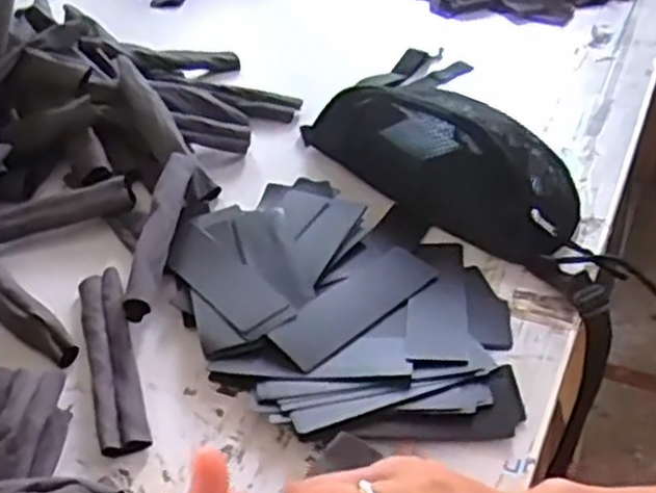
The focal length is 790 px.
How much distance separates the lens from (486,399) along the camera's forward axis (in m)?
0.539

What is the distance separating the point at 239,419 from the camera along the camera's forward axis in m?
0.555

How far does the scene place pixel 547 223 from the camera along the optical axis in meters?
0.645

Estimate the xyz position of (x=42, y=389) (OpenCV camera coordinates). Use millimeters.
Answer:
(-206, 103, 560)

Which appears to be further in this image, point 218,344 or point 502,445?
point 218,344

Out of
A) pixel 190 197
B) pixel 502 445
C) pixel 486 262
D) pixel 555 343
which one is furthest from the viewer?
pixel 190 197

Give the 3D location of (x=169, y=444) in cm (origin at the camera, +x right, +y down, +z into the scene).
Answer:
(-11.1, 13.9, 54.7)

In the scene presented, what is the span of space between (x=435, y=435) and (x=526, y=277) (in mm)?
175

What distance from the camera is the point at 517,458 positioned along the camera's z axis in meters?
0.517

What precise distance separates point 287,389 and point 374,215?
211 millimetres

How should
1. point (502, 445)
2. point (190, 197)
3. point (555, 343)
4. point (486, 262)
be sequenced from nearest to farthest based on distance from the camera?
point (502, 445) < point (555, 343) < point (486, 262) < point (190, 197)

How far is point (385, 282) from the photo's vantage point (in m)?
0.638

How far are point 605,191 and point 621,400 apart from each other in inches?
31.04

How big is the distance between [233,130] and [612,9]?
0.513m

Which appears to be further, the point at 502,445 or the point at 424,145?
the point at 424,145

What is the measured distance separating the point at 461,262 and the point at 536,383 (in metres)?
0.143

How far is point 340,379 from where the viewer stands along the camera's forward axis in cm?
55.7

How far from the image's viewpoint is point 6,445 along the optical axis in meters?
0.511

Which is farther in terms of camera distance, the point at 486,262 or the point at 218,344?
the point at 486,262

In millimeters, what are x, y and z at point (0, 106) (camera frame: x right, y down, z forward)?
(-349, -149, 832)

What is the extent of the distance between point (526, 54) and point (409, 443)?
57.0 cm

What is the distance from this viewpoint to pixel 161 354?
24.28 inches

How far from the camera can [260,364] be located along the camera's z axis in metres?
0.572
